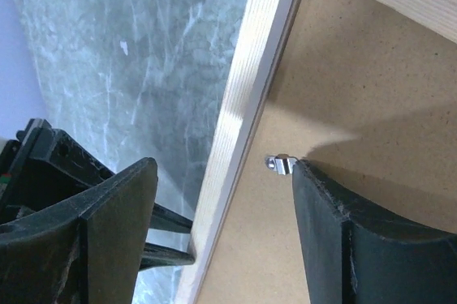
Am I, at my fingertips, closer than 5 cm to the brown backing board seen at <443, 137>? no
